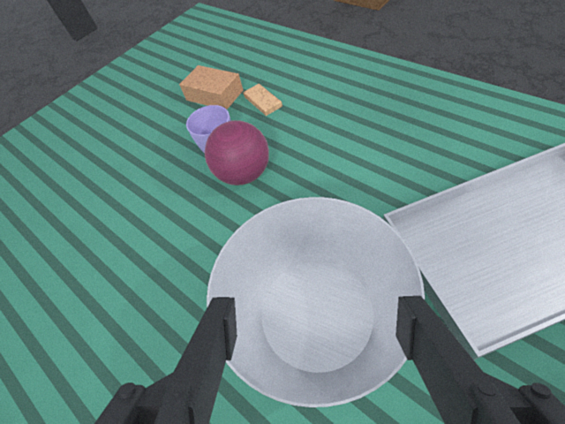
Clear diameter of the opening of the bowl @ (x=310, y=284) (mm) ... 141
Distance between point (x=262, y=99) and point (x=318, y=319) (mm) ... 289
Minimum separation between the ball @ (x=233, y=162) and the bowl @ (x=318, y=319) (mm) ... 77
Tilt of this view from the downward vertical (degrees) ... 35
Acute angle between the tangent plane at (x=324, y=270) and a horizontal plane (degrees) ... 0
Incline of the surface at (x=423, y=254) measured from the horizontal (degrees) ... 0
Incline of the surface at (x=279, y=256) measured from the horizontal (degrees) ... 62
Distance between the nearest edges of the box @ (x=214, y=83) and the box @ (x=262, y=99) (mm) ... 9
